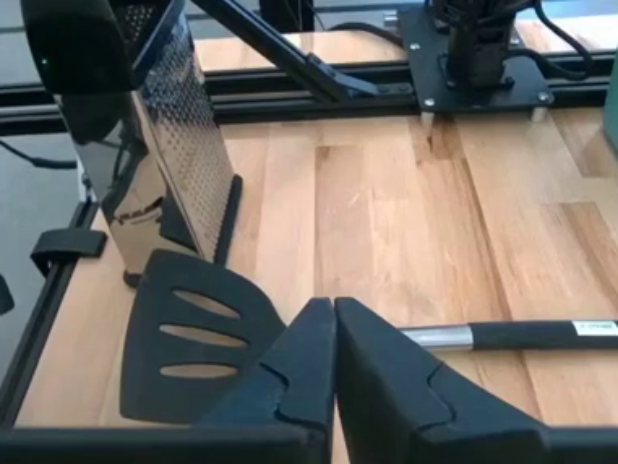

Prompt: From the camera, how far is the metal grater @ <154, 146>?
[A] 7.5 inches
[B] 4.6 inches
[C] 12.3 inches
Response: [C]

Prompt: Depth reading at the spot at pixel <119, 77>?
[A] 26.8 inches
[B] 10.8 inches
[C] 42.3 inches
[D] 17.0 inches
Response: [B]

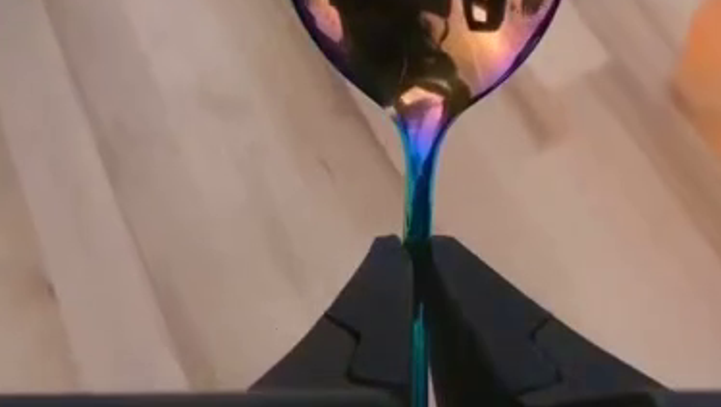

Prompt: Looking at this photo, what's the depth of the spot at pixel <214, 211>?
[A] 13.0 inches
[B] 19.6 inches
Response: [A]

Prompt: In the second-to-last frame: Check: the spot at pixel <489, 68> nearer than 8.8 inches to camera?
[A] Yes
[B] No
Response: [B]

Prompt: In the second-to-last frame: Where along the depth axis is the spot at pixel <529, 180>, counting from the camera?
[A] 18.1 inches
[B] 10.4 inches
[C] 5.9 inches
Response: [A]

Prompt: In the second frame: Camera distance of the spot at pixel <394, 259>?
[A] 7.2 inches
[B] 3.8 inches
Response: [B]

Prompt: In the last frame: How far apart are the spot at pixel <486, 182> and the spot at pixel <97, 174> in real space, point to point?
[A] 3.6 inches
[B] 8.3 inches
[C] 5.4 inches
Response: [B]

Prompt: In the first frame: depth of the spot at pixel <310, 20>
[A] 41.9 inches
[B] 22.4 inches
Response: [A]

